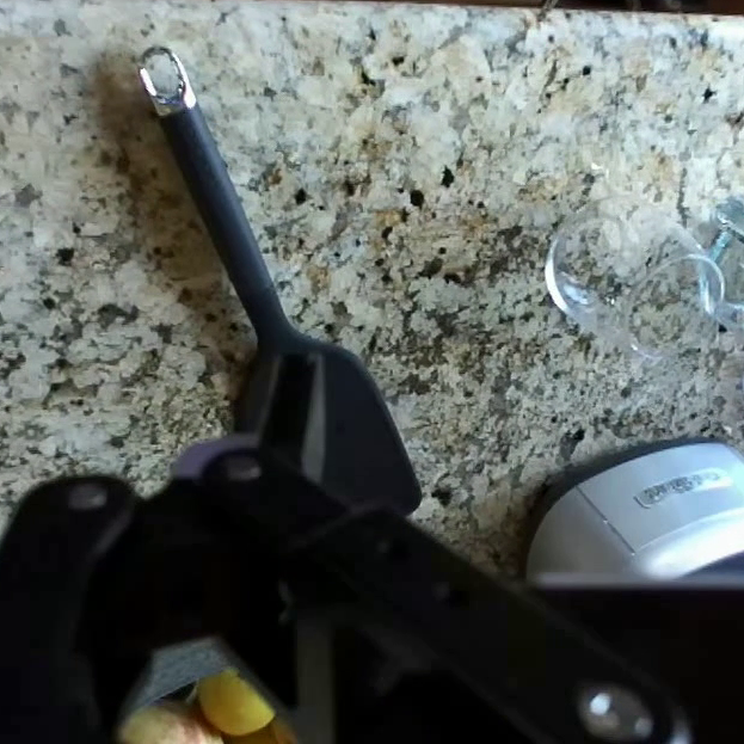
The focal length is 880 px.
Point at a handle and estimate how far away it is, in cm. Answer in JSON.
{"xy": [204, 172], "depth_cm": 44.7}
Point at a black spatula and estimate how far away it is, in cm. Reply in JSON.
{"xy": [369, 473], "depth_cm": 57.9}
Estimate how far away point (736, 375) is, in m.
0.704
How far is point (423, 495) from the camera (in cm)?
63.5
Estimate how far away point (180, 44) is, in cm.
43.2
